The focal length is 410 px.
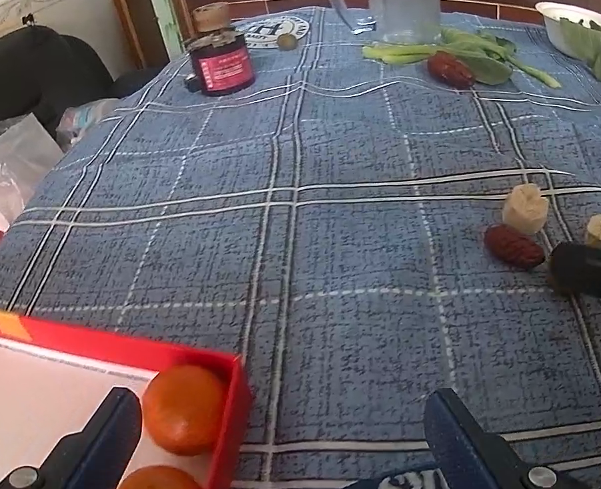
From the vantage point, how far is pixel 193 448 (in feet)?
0.40

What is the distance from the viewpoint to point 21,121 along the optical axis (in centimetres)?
65.9

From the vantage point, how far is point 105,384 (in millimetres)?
155

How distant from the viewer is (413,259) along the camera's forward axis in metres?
0.19

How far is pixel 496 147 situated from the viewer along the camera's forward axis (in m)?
0.25

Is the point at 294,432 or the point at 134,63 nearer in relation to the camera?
the point at 294,432

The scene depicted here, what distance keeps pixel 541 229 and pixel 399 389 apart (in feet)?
0.41

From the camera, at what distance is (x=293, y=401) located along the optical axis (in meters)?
0.15

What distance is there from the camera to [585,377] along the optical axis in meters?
0.14

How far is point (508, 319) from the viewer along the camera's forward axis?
0.16 m

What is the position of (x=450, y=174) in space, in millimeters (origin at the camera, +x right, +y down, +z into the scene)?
(91, -44, 238)

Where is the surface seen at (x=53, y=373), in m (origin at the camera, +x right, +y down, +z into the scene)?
(-0.115, 0.058, 0.160)

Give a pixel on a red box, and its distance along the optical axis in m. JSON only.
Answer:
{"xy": [234, 417], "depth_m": 0.127}

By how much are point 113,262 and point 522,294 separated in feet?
0.72

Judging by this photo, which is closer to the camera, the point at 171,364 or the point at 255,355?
the point at 171,364

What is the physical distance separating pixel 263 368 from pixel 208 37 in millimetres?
321

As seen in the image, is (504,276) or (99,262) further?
(99,262)

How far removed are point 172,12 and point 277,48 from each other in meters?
1.06
